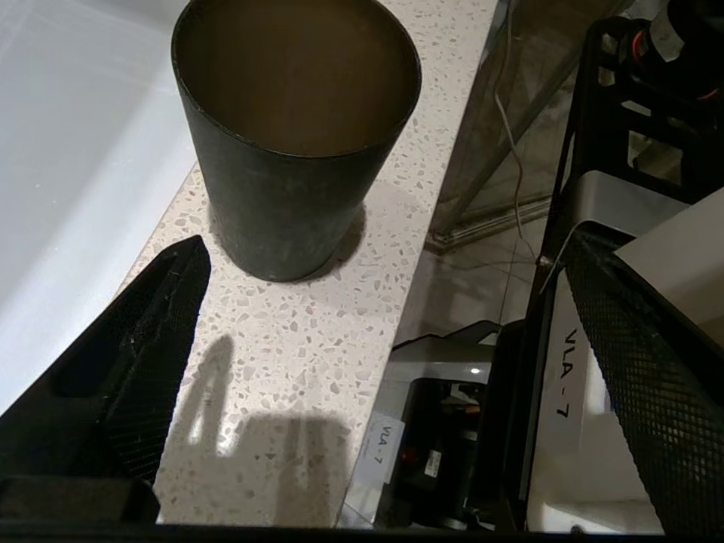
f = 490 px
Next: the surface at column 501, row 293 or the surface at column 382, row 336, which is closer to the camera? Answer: the surface at column 382, row 336
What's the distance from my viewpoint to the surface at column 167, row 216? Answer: 24.5 cm
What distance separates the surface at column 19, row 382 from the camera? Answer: 32.0 cm
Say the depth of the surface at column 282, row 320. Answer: 23.5 cm
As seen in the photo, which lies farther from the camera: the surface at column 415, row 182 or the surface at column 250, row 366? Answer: the surface at column 415, row 182
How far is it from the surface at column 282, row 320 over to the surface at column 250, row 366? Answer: 2.7 cm
